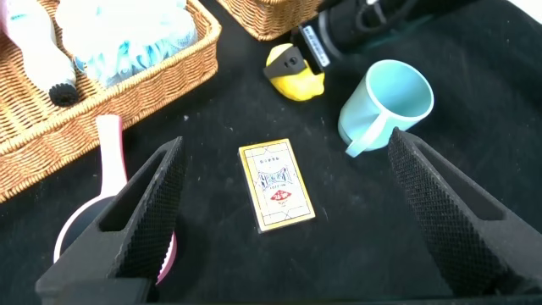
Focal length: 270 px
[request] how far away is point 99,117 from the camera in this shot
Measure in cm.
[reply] roughly 24.7 cm
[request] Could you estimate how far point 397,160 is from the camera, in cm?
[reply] roughly 11.3 cm
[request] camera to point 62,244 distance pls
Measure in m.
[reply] roughly 0.213 m
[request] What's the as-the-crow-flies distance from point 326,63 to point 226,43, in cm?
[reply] roughly 18.4 cm
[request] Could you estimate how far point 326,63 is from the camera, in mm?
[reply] roughly 282 mm
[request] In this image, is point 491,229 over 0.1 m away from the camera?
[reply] no
